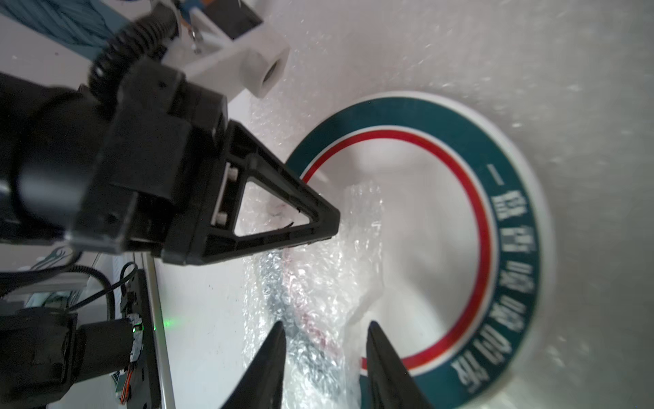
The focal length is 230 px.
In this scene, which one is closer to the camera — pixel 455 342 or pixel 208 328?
pixel 455 342

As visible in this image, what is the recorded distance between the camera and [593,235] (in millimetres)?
102

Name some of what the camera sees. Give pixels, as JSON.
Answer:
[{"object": "red ring", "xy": [488, 219]}, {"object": "bubble wrap", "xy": [318, 283]}]

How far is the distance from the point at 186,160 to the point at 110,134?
24 mm

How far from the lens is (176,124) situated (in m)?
0.085

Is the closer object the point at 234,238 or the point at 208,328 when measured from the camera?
the point at 234,238

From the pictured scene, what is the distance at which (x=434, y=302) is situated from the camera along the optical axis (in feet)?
0.430

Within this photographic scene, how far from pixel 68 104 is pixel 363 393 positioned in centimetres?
20.1

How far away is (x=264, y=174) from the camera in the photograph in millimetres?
124

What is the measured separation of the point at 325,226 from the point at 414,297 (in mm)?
65

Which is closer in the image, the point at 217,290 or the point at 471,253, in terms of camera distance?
the point at 471,253

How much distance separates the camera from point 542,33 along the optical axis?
0.125 meters

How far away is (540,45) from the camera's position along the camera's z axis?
0.408ft

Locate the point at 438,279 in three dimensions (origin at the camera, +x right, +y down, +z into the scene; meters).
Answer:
(0.066, 0.042, 0.132)

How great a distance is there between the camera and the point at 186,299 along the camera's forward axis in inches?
11.73

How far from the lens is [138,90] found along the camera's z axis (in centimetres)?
8.5

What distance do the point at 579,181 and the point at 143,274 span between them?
1.695 feet

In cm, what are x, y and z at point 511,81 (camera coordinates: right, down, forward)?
(10.6, -6.3, 12.9)
